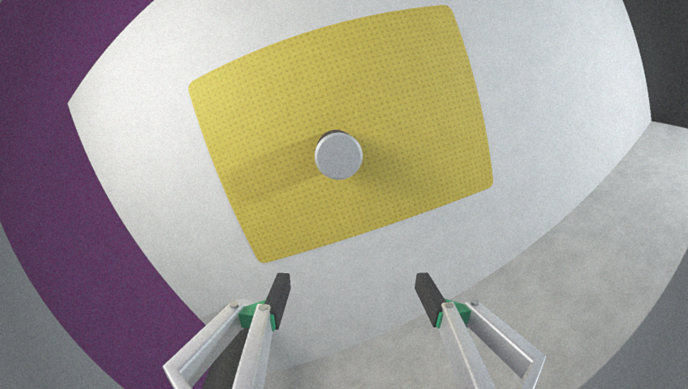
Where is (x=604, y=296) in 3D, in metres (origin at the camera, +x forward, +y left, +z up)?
(0.330, -0.589, -0.230)

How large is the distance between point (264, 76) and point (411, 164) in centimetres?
34.2

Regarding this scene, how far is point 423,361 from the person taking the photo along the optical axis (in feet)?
1.665

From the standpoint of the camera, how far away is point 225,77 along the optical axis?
1.419 ft

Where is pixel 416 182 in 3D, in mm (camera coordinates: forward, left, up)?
(525, -153, 25)

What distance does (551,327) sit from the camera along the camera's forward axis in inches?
14.90

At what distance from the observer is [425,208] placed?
544mm

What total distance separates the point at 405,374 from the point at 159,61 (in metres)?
0.911

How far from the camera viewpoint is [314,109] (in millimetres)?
468

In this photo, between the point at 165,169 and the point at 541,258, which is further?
the point at 541,258

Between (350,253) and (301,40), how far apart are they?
1.508 feet

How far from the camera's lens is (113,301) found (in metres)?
1.523

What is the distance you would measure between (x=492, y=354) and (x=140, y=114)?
3.118ft

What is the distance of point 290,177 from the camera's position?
19.78 inches

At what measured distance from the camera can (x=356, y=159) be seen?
1.282 ft

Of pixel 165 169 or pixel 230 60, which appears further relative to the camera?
pixel 165 169

